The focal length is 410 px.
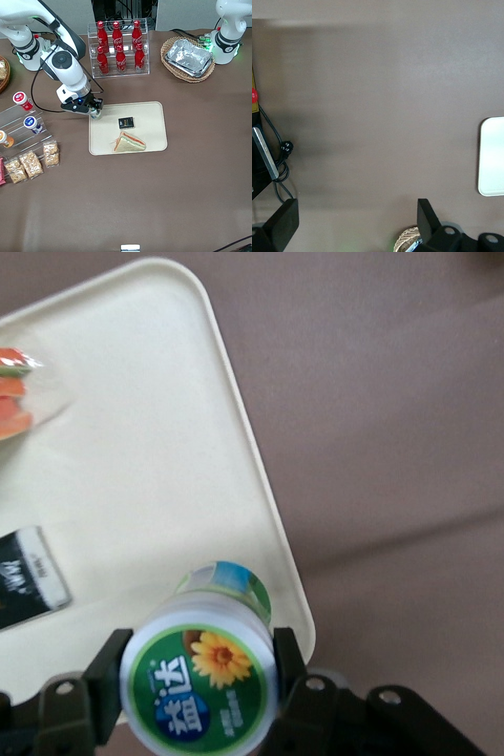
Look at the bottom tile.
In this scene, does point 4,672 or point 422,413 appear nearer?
point 422,413

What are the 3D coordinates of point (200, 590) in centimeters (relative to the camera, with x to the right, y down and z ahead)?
(-1.9, 3.1, 14.5)

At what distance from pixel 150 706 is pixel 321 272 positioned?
238mm

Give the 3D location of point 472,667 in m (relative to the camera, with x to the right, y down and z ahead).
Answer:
(0.138, 0.102, 0.258)

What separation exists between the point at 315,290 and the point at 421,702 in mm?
221

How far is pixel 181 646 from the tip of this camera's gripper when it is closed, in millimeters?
29

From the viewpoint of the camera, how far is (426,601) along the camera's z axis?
0.835ft

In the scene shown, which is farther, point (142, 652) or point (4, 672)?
point (4, 672)

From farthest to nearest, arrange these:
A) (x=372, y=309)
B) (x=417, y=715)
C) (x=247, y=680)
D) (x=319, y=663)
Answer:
(x=319, y=663) > (x=372, y=309) > (x=247, y=680) > (x=417, y=715)

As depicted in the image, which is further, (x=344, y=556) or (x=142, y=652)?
(x=344, y=556)

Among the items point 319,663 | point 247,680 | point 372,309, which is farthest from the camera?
point 319,663

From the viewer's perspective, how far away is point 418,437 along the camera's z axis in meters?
0.243

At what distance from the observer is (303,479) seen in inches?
9.85

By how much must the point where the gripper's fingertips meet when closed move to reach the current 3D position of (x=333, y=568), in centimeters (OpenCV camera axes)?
(6.8, -1.3, 10.1)

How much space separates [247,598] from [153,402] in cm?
14.6

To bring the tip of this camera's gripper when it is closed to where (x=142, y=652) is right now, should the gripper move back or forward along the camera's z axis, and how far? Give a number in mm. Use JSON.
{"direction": "back", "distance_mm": 27}

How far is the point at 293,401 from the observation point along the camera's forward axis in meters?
0.245

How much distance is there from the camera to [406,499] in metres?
0.248

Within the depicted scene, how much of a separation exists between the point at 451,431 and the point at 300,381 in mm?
93

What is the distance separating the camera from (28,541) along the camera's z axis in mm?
252

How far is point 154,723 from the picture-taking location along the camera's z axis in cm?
12.8

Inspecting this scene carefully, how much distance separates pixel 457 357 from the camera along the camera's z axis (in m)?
0.237

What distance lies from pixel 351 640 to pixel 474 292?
0.217 meters

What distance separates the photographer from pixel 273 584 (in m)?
0.255

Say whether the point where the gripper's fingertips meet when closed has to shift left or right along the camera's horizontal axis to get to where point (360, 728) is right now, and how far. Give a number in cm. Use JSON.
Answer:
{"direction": "right", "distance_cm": 4.3}

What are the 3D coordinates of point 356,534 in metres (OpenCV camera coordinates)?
(0.064, 0.018, 0.252)

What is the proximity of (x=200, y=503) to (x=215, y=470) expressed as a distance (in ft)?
0.074
